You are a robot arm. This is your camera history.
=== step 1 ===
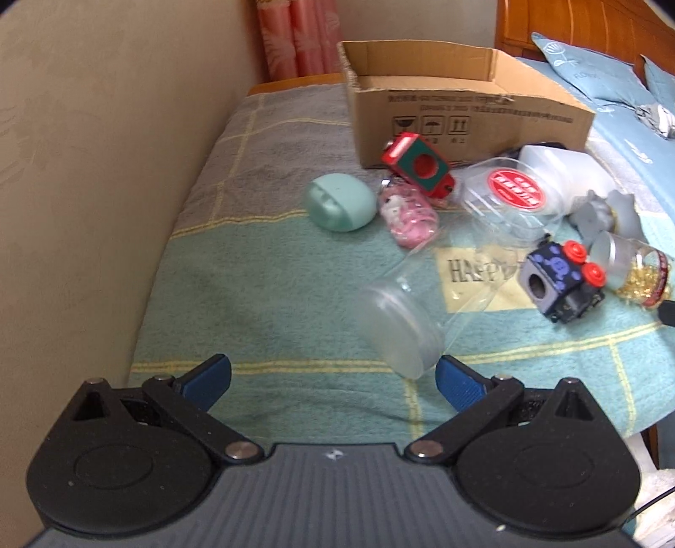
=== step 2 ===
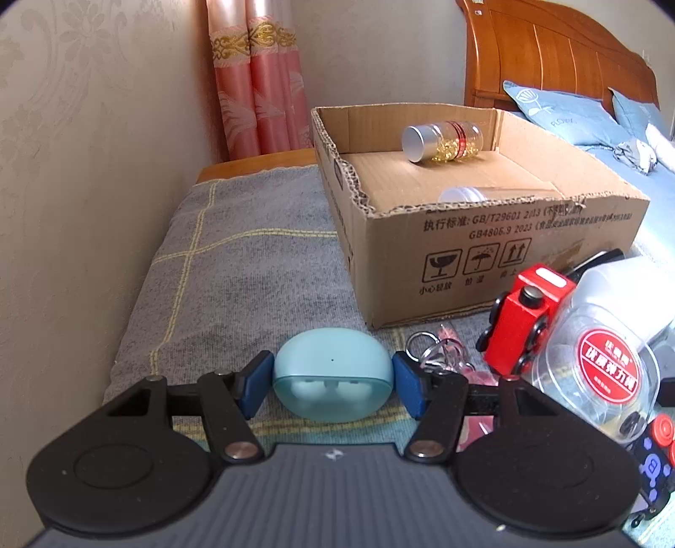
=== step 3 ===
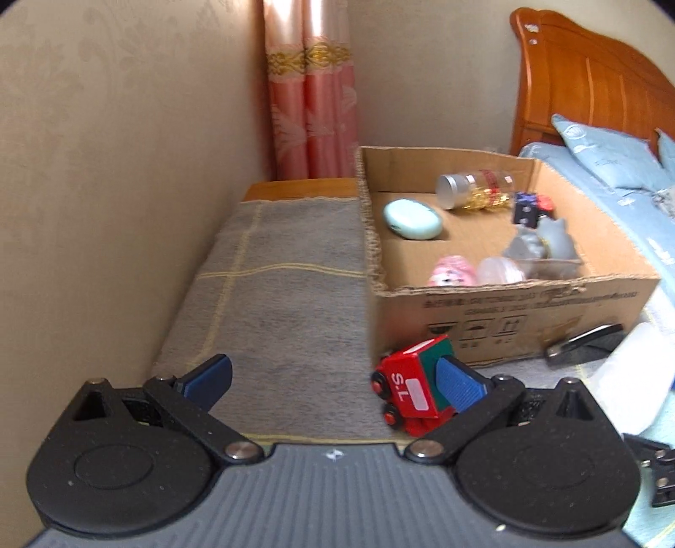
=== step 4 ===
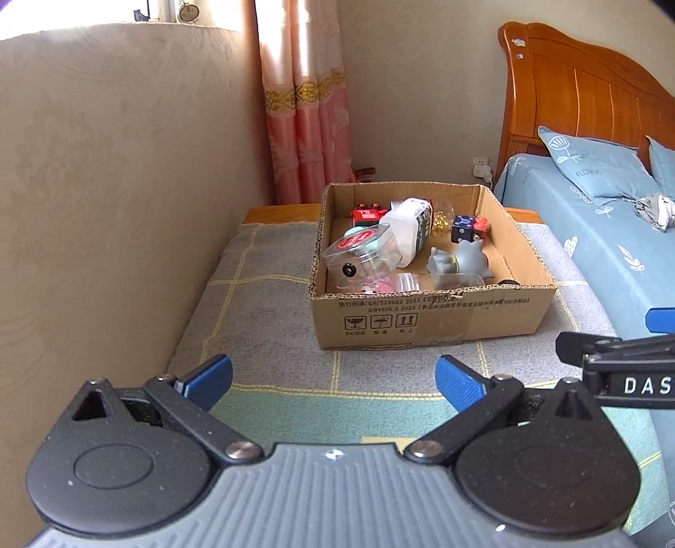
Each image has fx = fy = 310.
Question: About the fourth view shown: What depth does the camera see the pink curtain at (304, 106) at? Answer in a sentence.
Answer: The depth is 24.2 in.

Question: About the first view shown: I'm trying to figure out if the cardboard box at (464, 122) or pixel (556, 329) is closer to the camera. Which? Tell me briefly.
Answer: pixel (556, 329)

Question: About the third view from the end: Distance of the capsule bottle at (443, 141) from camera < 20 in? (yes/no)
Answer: yes

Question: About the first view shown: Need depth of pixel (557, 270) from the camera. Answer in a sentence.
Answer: I'd estimate 6.3 in.

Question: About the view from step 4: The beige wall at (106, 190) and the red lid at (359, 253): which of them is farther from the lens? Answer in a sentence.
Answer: It's the red lid.

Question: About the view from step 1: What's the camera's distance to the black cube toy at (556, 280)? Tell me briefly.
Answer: Roughly 6.1 in from the viewpoint.

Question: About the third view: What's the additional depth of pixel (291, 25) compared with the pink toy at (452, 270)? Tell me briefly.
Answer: 8.3 in behind.

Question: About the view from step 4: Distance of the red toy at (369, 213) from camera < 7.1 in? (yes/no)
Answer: no

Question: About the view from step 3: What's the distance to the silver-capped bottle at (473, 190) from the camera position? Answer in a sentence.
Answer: It's 12.3 in away.

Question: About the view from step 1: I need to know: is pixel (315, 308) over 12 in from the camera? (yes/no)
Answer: no

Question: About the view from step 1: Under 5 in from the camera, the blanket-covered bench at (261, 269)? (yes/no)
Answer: no

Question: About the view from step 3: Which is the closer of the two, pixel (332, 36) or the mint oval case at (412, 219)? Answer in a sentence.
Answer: Pretty sure it's the mint oval case at (412, 219).

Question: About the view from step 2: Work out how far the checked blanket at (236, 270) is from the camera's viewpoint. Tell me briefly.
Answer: Around 8.6 in.

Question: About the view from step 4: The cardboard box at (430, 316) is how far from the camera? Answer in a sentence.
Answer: It's about 11.2 in away.

